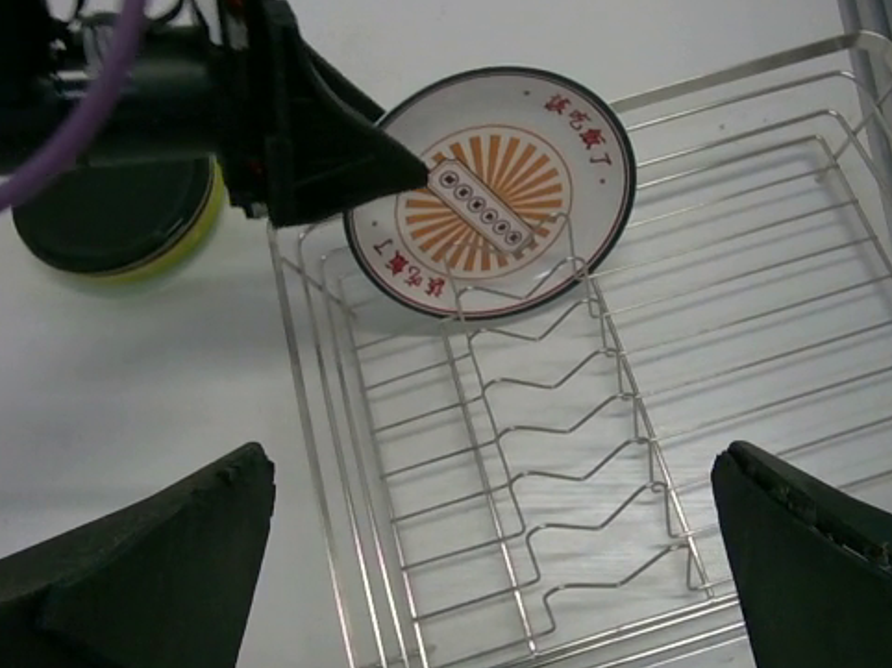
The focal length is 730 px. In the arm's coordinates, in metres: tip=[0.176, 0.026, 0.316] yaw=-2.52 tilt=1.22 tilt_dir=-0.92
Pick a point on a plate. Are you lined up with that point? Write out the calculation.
Plate: pixel (524, 202)
Where the gripper would land, going straight down: (544, 570)
Error right in the image: about 0.000 m
Error up in the image: about 0.206 m
Image right, in the arm's axes = (cos(yaw), sin(yaw)) = (cos(-2.52), sin(-2.52)) = (-0.813, -0.582)
Image up, in the arm's axes = (-sin(yaw), cos(yaw)) = (0.582, -0.813)
Move = error right * image right + error up * image up = 0.000 * (-0.813, -0.582) + 0.206 * (0.582, -0.813) = (0.120, -0.167) m
Target = tip + move = (0.176, 0.026) + (0.120, -0.167) = (0.296, -0.141) m
Distance to move = sqrt(0.120^2 + (-0.167)^2) = 0.206 m
Lined up (within 0.02 m)? 0.206 >= 0.02, so no
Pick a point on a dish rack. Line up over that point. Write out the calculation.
Dish rack: pixel (789, 300)
Where the gripper would land, going straight down: (544, 570)
Error right in the image: about 0.176 m
Error up in the image: about 0.174 m
Image right, in the arm's axes = (cos(yaw), sin(yaw)) = (cos(-2.52), sin(-2.52)) = (-0.813, -0.582)
Image up, in the arm's axes = (-sin(yaw), cos(yaw)) = (0.582, -0.813)
Move = error right * image right + error up * image up = 0.176 * (-0.813, -0.582) + 0.174 * (0.582, -0.813) = (-0.042, -0.244) m
Target = tip + move = (0.176, 0.026) + (-0.042, -0.244) = (0.134, -0.218) m
Distance to move = sqrt((-0.042)^2 + (-0.244)^2) = 0.248 m
Lined up before moving (within 0.02 m)? 0.248 >= 0.02, so no
